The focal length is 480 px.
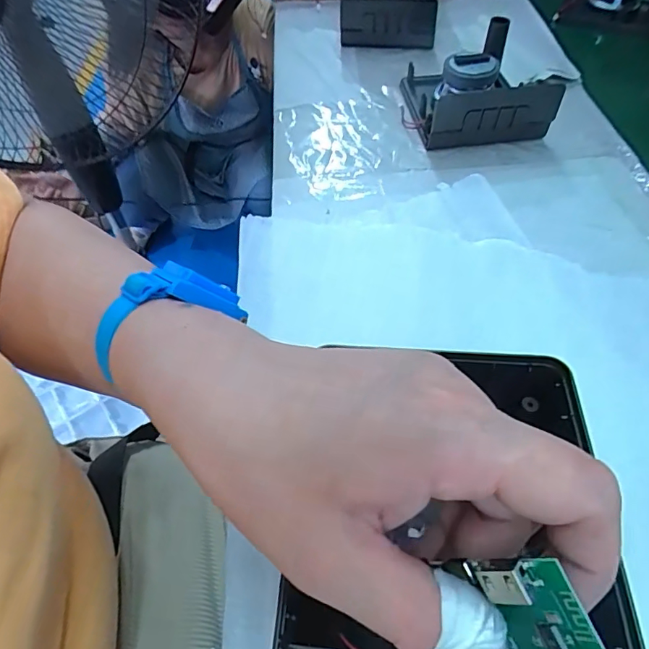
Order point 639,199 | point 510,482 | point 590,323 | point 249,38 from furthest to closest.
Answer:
point 249,38, point 639,199, point 590,323, point 510,482

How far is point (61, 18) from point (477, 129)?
0.815 metres

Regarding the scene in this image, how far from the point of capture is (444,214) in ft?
1.338

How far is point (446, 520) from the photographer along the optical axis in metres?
0.177

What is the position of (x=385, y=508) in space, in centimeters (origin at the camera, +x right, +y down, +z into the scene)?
(1.7, 5.1, 13.3)

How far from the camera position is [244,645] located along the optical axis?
8.73 inches

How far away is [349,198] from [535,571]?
14.04 inches

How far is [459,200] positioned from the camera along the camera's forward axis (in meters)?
0.412

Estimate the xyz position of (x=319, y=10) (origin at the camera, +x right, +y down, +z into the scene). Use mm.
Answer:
(-7, -438, 675)

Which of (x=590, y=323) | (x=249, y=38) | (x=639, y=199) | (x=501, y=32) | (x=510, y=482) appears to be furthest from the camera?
(x=249, y=38)

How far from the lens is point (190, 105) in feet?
3.312

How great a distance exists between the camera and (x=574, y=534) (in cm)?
12.6

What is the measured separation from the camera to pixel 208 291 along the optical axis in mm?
201

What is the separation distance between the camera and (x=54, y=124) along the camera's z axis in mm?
572

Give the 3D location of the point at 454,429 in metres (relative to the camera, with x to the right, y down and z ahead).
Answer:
(0.034, 0.028, 0.126)

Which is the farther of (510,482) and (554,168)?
(554,168)

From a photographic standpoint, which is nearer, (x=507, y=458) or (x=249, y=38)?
(x=507, y=458)

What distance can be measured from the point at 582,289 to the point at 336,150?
10.45 inches

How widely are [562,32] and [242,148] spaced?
71.3 centimetres

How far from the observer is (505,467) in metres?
0.122

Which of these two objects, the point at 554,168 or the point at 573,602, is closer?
the point at 573,602

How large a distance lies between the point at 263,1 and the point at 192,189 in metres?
0.536

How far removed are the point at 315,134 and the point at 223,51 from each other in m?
0.510
